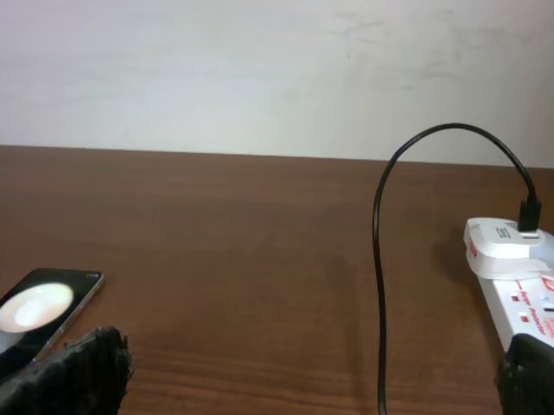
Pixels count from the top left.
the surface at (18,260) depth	16.7 inches
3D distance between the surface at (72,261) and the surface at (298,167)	12.4 inches
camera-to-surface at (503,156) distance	22.4 inches
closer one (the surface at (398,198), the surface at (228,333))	the surface at (228,333)
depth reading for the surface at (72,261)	16.5 inches
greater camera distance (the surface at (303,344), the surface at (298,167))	the surface at (298,167)
